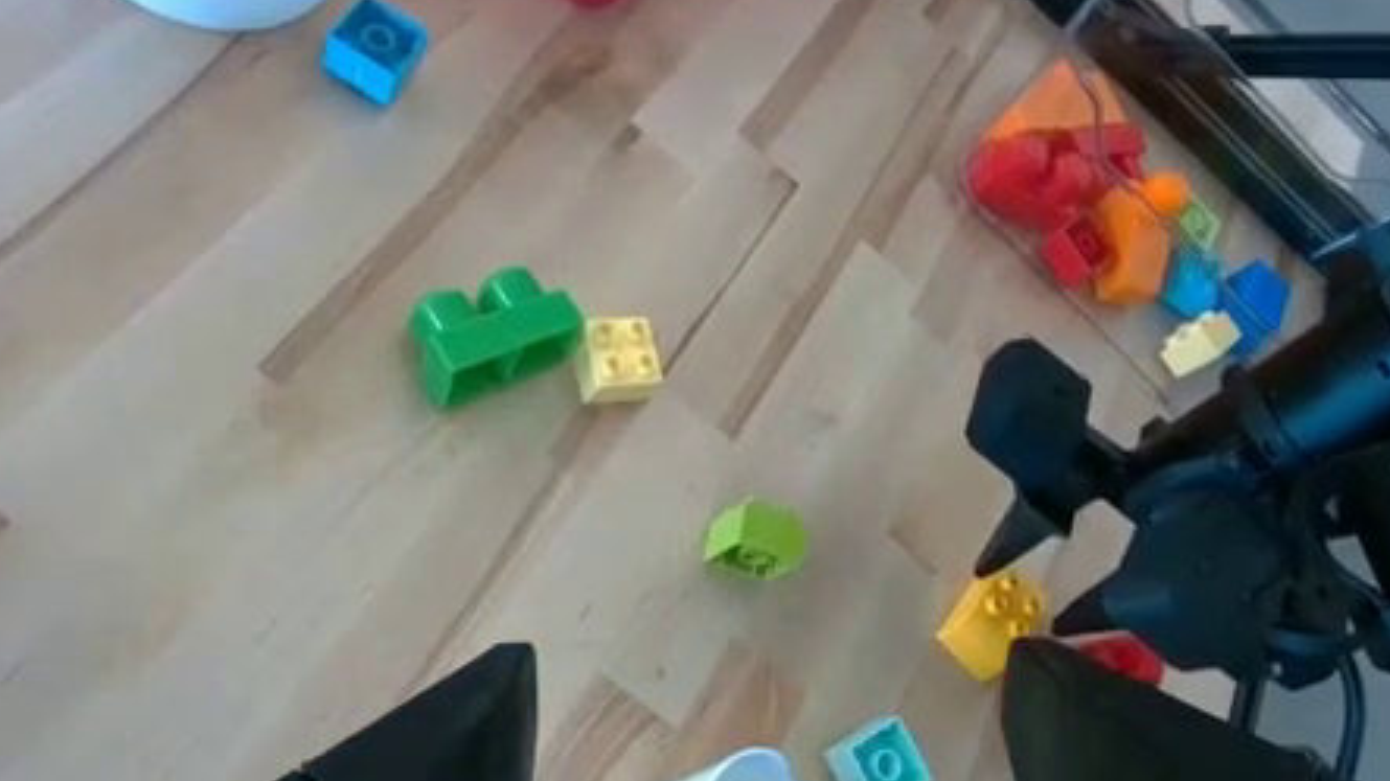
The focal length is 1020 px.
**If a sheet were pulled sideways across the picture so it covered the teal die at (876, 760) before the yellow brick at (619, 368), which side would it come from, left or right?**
Right

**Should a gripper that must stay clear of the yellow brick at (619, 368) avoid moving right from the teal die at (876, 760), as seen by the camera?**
No

